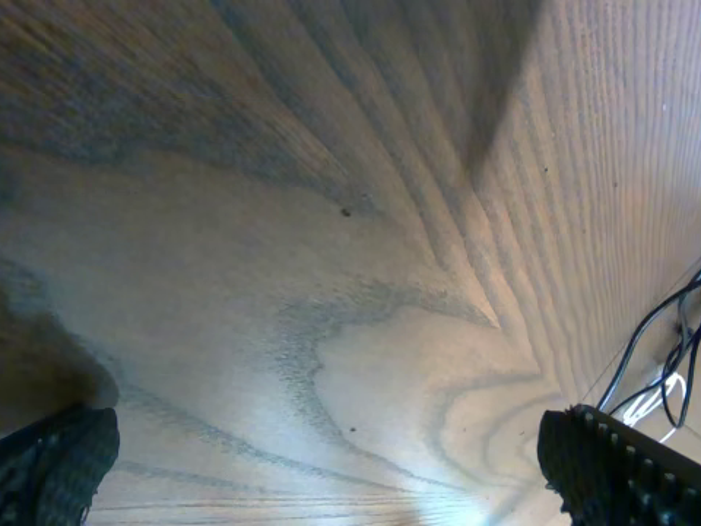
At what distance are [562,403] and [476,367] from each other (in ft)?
0.65

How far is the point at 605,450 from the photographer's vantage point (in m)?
0.08

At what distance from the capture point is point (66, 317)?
0.254ft

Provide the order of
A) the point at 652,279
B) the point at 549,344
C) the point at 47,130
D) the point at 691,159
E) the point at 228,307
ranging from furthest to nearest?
the point at 652,279, the point at 549,344, the point at 691,159, the point at 228,307, the point at 47,130

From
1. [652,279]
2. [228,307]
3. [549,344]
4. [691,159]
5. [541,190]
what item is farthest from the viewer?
[652,279]

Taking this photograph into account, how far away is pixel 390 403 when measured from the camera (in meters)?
0.17

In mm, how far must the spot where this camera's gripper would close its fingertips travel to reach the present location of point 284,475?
75

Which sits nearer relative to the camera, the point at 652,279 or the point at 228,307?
the point at 228,307

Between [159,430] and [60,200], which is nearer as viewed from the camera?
[60,200]

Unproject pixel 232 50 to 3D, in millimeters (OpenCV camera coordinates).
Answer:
(-18, -32, 70)

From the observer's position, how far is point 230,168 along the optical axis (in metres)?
0.08

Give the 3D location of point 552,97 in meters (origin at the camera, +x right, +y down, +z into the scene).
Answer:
(0.053, -0.044, 0.127)

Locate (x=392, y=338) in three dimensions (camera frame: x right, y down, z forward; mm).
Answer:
(13, 23, 148)

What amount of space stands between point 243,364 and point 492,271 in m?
0.09

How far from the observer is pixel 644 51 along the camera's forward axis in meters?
0.14

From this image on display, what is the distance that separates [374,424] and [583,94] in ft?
0.42

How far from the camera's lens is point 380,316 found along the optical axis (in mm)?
137

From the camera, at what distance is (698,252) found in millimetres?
343

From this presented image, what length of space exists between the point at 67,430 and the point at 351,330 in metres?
0.07

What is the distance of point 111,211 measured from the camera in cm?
7.2

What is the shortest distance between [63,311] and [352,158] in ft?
0.20

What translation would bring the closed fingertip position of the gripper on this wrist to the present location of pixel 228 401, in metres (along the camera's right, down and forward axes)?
(-0.025, 0.001, 0.022)

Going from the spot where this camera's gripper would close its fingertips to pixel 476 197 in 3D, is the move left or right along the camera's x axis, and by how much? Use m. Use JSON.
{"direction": "right", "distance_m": 0.040}

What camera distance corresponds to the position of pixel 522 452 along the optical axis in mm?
370

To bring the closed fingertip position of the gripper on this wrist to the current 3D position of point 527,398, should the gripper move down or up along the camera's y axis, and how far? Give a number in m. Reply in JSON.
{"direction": "down", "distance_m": 0.047}

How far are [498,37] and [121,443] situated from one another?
0.396 feet

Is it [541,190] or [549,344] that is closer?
[541,190]
